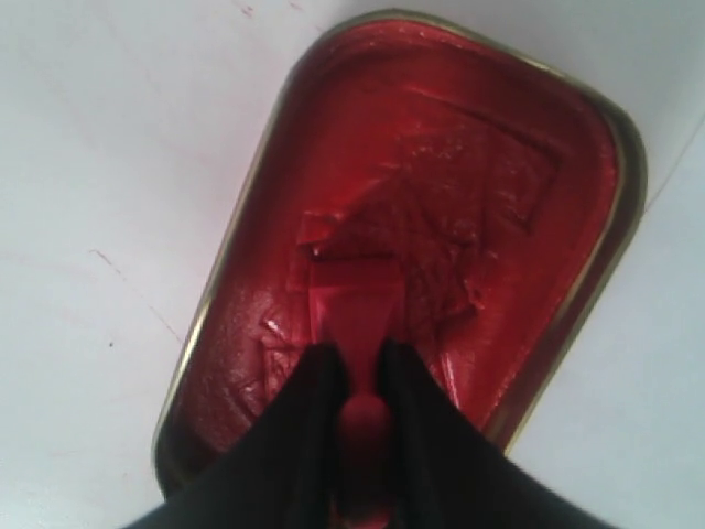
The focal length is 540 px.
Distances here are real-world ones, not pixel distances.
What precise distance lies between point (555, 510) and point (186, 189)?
0.104 metres

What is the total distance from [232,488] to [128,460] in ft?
0.348

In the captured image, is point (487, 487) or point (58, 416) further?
point (58, 416)

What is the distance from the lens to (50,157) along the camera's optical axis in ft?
0.419

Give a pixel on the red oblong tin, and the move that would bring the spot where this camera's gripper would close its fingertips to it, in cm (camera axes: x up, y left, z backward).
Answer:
(419, 220), offset (3.6, -1.5, -0.9)

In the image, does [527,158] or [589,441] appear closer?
[527,158]

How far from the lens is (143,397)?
0.491 ft

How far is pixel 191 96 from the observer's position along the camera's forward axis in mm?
126

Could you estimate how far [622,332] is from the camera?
0.154 m

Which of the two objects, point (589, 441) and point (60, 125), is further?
point (589, 441)

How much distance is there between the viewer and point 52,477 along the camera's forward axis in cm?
15.5

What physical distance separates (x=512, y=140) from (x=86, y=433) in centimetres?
13.7

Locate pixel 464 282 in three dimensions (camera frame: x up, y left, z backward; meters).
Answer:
(-0.011, -0.028, -0.134)

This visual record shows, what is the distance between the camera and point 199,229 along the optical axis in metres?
0.136

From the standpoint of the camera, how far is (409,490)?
0.080 m

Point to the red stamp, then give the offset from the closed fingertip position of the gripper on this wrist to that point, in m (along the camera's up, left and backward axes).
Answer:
[351,309], offset (0.017, 0.001, 0.005)

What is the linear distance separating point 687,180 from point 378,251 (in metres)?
0.083

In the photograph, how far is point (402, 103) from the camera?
0.120m

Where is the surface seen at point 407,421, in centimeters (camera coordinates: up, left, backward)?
(-2.8, -0.9, -8.5)
